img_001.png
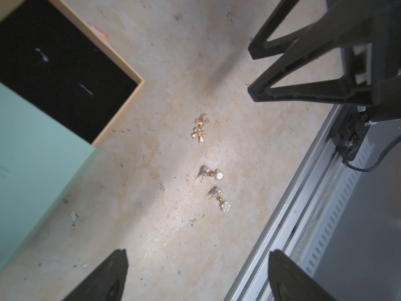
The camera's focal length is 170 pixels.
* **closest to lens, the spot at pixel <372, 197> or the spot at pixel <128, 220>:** The spot at pixel <128, 220>
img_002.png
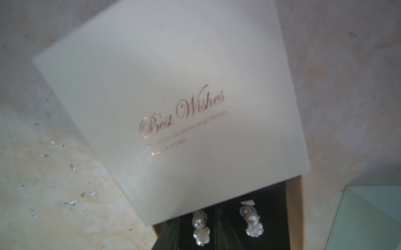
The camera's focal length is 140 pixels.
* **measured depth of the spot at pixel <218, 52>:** 2 inches
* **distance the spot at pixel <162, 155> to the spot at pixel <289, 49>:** 4 inches
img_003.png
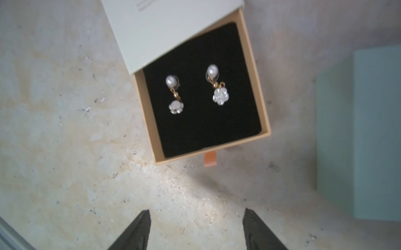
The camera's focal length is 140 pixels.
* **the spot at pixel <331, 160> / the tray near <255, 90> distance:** 3 inches
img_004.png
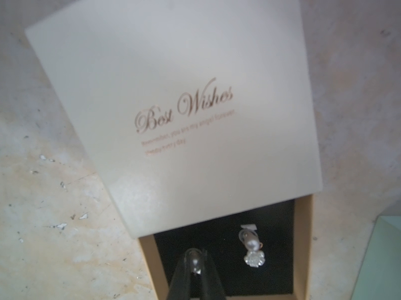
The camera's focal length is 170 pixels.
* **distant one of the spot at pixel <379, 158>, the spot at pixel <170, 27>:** The spot at pixel <379, 158>
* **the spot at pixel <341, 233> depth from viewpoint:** 5 inches
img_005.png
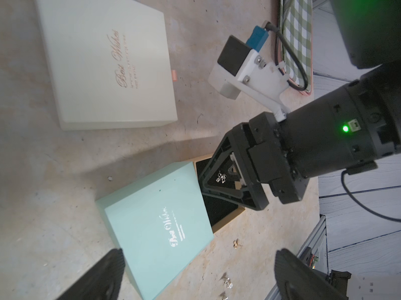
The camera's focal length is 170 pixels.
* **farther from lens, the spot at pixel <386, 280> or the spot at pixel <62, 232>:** The spot at pixel <386, 280>
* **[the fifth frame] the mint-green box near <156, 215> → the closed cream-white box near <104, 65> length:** 5 inches
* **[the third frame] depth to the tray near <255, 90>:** 4 inches
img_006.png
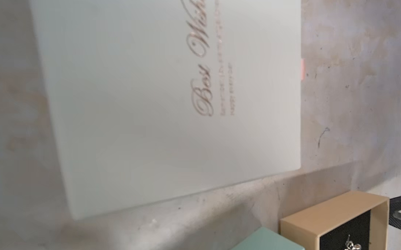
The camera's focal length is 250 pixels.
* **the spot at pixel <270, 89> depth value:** 4 inches
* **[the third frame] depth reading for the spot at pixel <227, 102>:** 4 inches
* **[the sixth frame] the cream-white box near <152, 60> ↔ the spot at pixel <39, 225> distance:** 3 inches
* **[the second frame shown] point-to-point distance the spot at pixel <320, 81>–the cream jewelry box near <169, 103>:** 4 inches
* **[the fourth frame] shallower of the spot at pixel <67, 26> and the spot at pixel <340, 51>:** The spot at pixel <67, 26>
